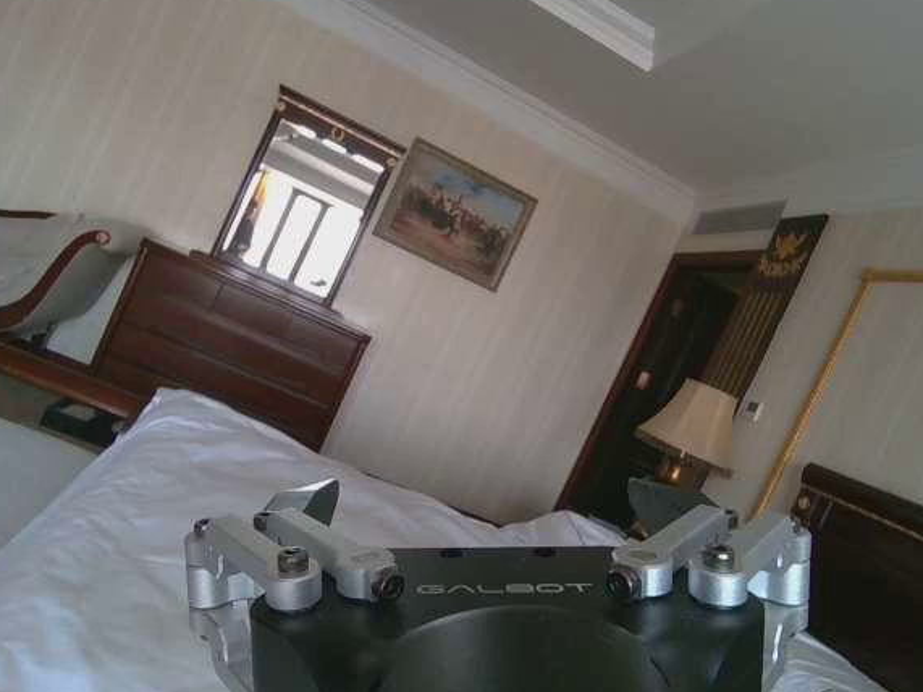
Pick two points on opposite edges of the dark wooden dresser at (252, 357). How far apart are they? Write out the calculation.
Physical size ≈ 109.5 cm
Edges: (119, 300), (343, 397)
Apparent size = sqrt((343 - 119)^2 + (397 - 300)^2) = 244 px
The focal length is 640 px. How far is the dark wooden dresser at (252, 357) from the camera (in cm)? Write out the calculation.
Depth = focal length * physical size / apparent size = 640 * 109.5 / 244 = 287.2 cm
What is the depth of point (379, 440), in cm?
358.8
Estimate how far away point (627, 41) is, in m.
2.647
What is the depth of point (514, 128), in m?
3.532
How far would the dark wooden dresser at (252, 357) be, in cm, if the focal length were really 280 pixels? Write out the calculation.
Depth = focal length * physical size / apparent size = 280 * 109.5 / 244 = 125.7 cm
